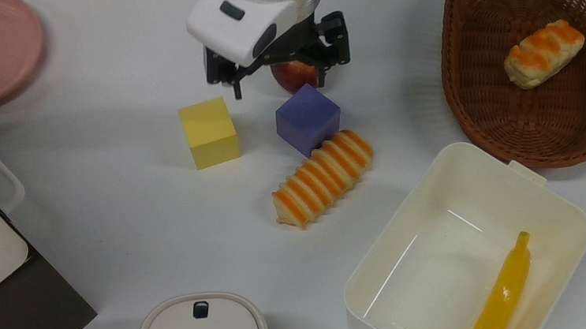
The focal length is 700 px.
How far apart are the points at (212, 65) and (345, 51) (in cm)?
13.6
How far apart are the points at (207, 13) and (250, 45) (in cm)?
4.6
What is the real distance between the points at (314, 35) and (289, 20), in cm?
10.0
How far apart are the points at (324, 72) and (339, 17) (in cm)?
7.5
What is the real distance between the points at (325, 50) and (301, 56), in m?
0.046
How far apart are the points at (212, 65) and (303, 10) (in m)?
0.139
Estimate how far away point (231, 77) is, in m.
0.724
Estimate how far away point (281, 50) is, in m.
0.650
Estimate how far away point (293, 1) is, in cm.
57.4
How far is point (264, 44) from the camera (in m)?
0.587
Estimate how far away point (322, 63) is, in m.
0.733
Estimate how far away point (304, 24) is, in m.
0.634
